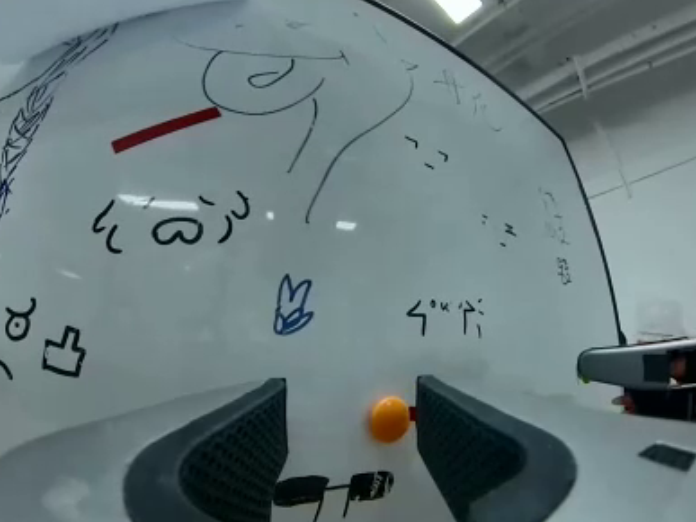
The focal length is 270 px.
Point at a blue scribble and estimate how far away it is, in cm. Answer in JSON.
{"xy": [294, 317], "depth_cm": 16.2}
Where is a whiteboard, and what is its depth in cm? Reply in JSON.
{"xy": [281, 182], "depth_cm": 18.8}
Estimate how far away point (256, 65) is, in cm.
21.5
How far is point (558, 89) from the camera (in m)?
1.535
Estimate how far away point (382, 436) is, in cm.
15.2
